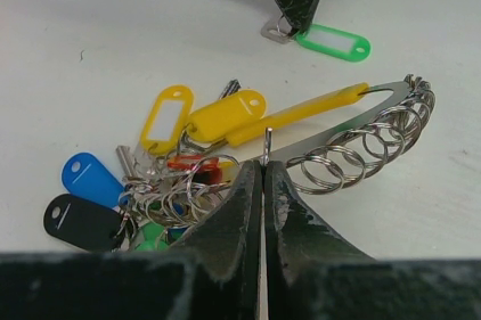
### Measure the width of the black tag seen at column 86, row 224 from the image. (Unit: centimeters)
It's about 2.2 cm across.

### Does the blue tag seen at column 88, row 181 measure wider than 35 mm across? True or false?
false

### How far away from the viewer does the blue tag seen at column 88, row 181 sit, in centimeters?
Looks like 23.0 cm.

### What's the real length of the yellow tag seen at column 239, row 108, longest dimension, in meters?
Estimated 0.048 m.

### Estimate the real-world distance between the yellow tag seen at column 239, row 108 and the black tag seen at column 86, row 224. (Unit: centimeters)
9.9 cm

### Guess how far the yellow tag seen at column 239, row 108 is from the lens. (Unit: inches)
About 10.0 in.

